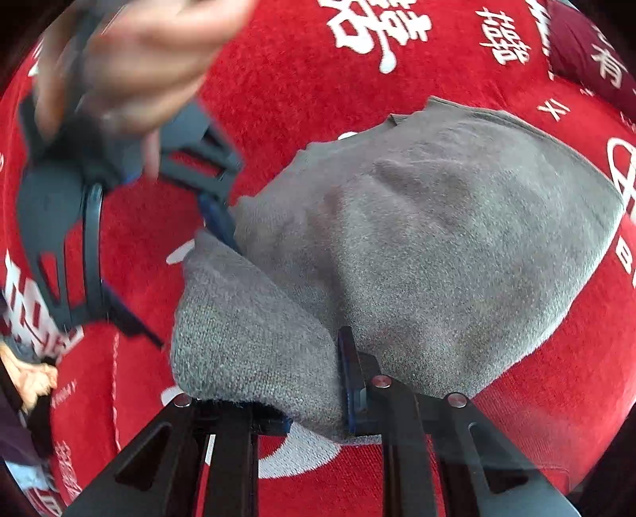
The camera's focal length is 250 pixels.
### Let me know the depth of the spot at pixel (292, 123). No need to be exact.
Approximately 25 cm

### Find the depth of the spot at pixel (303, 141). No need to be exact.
Approximately 27 cm

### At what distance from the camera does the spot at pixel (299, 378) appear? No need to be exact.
Approximately 8 cm

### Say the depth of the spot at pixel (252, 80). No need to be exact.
Approximately 20 cm

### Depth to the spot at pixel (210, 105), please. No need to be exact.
Approximately 21 cm

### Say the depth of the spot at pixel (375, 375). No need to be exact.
Approximately 9 cm

